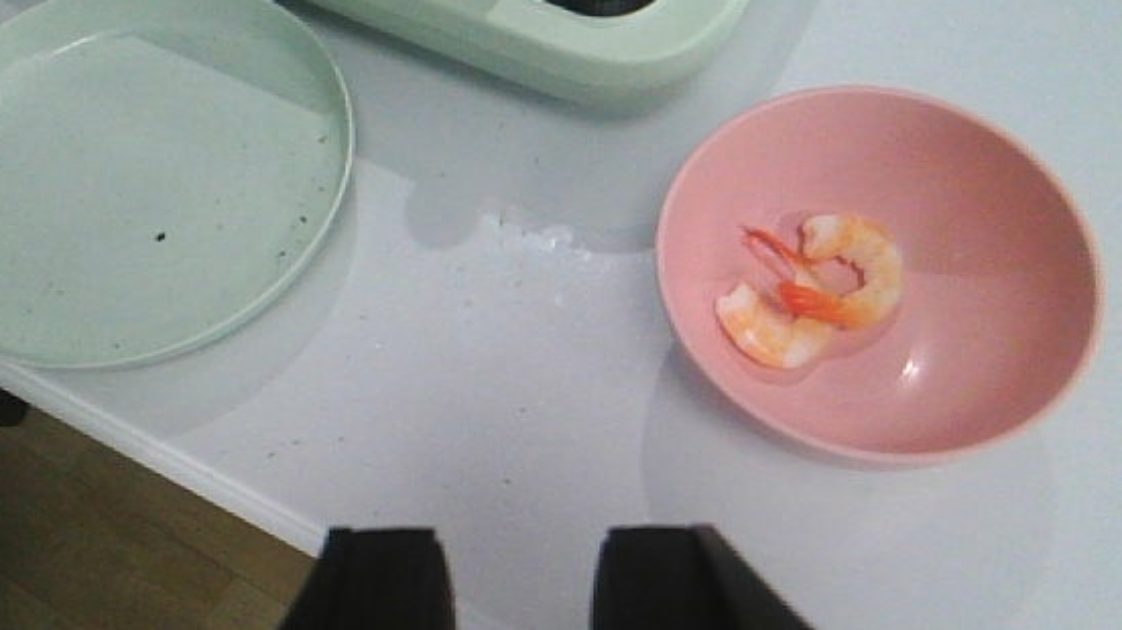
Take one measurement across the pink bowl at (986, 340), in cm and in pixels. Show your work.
Actual span ≈ 13.1 cm
Edges: (678, 175), (1078, 375)
Span in the image = sqrt((1078 - 678)^2 + (375 - 175)^2) = 447 px
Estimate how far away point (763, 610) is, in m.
0.092
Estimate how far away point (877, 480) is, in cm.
33.9
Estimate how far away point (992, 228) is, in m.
0.339
